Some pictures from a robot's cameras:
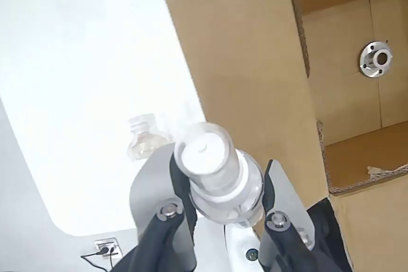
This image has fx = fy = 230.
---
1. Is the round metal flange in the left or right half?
right
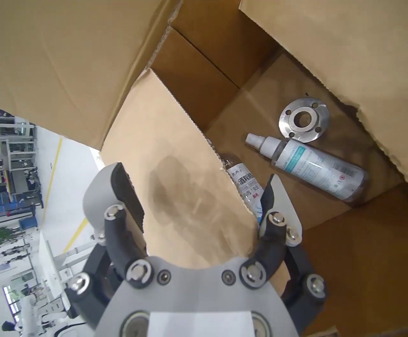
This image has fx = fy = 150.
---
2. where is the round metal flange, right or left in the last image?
right
